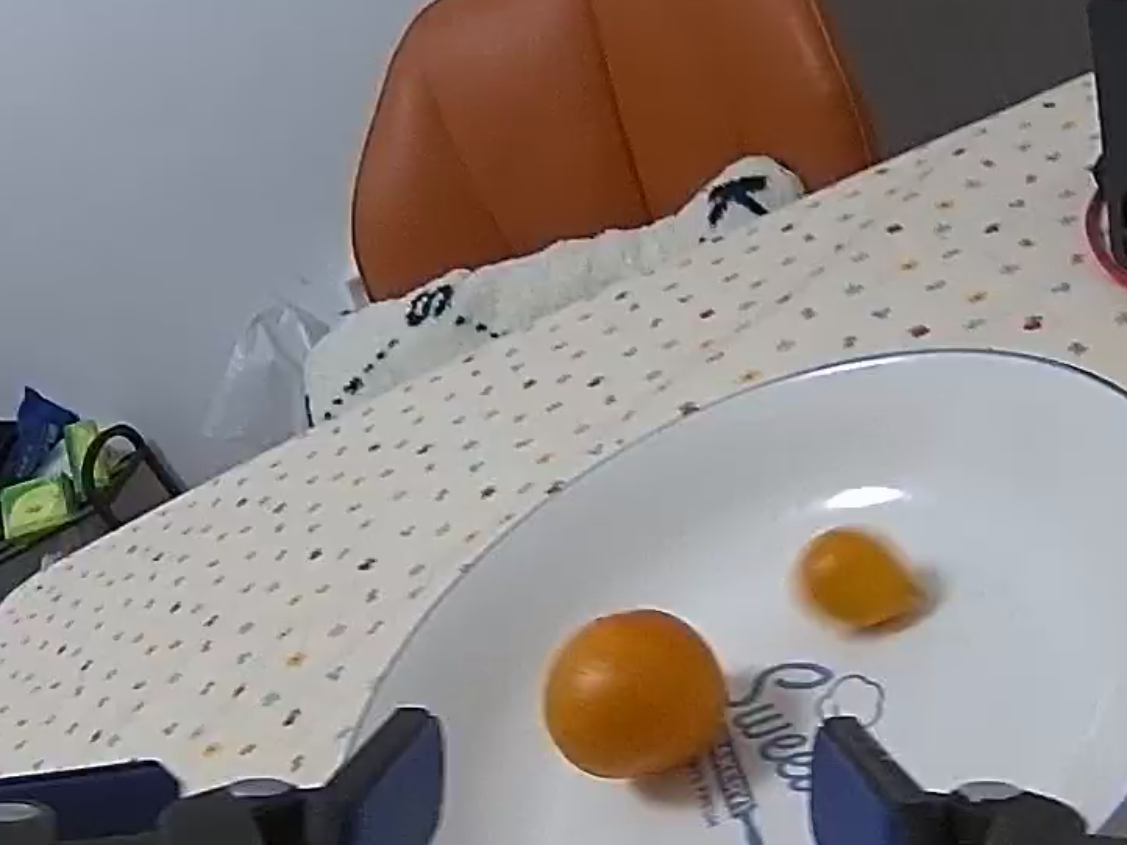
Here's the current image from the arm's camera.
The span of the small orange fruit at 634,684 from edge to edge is 4.1 centimeters.
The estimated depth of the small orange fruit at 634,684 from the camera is 25.3 centimeters.
